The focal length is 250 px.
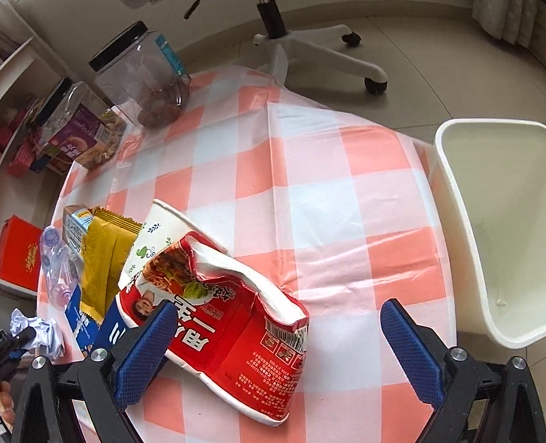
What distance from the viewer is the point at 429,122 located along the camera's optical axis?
0.49m

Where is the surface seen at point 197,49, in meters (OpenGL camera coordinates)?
(-0.365, 0.829, -0.948)

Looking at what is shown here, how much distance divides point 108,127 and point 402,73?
2.529ft

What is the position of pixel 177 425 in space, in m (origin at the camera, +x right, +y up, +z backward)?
(-0.090, -0.185, -0.159)

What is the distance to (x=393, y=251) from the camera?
17.0cm

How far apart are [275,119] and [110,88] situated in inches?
9.47

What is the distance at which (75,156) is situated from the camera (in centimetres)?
33.1

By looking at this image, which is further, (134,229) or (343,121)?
(343,121)

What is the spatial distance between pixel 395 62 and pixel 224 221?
2.539 ft

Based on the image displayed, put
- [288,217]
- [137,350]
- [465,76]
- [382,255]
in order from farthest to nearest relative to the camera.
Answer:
[465,76] → [288,217] → [382,255] → [137,350]

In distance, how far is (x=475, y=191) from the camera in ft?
0.90

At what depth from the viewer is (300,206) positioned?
0.21m

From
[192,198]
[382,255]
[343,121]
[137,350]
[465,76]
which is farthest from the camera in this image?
[465,76]

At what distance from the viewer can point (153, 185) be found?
0.28 m

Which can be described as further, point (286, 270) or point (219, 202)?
point (219, 202)

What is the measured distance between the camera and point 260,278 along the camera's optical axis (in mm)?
133

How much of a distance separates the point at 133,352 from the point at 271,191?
0.571 ft

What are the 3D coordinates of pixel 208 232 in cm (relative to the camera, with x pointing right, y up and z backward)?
(-6.0, -1.0, -22.8)

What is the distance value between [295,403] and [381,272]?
0.382 feet

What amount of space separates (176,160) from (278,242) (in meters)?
0.18

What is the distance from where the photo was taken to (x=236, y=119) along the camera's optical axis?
0.901 feet

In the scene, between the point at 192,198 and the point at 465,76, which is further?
the point at 465,76

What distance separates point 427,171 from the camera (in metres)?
0.20
